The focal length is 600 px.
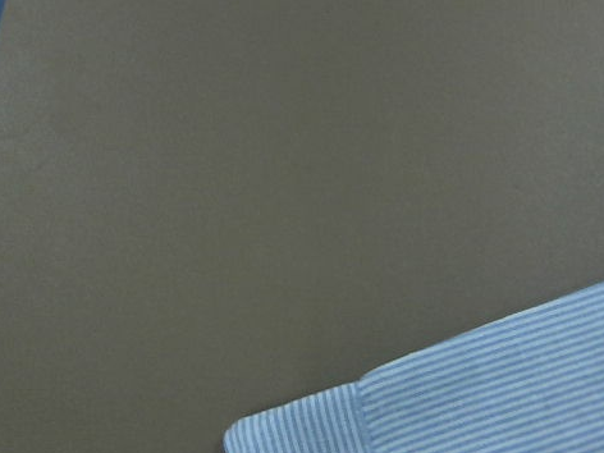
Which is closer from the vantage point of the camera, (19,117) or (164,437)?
(164,437)

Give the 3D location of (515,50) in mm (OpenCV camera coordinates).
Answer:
(81, -67, 229)

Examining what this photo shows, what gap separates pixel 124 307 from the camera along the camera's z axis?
0.196 metres

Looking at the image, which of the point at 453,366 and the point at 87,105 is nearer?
the point at 453,366

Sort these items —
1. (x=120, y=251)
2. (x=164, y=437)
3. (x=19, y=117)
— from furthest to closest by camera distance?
(x=19, y=117) > (x=120, y=251) > (x=164, y=437)

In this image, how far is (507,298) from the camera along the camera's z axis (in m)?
0.194

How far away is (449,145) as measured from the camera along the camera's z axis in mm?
215

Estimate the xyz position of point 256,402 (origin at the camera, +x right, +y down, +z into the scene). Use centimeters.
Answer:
(-1.4, 5.5, 18.4)

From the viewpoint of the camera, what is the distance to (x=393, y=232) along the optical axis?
204 millimetres

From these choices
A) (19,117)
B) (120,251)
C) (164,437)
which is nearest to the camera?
(164,437)

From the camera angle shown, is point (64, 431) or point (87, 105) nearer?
point (64, 431)

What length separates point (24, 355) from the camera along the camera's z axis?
191 millimetres

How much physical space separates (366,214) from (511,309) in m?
0.057

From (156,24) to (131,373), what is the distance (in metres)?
0.135

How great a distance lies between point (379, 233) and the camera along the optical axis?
0.204 meters

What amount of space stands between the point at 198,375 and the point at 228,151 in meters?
0.080

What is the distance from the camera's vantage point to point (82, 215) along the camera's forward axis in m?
0.208

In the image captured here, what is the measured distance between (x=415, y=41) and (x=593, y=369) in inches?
5.25

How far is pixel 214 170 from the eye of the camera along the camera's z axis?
0.214 metres

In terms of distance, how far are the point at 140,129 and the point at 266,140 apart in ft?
0.154

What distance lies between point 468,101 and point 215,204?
3.94 inches

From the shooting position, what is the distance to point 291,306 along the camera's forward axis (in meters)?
0.195

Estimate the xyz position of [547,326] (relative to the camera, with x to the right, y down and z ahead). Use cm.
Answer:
(7.8, 3.2, 18.7)
